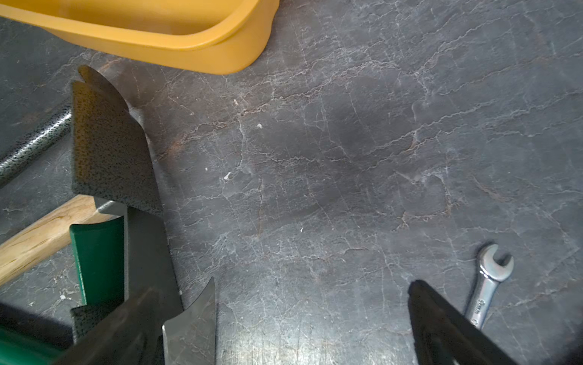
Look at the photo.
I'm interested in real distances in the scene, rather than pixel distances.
The spot at pixel column 359, row 95 lies at a distance from the spot at pixel column 87, row 141 of about 7.7 inches.
Looking at the spot at pixel column 87, row 141 and the spot at pixel column 359, row 95, the one further back is the spot at pixel column 359, row 95.
From where the picture was taken, the spot at pixel column 179, row 204 is about 8.4 inches away.
The camera sees the spot at pixel column 239, row 276 at a depth of 8.0 inches.
Between the spot at pixel column 239, row 276 and the spot at pixel column 288, row 146, the distance is 4.1 inches.
The estimated depth of the spot at pixel column 489, row 6 from the camera is 7.7 inches.
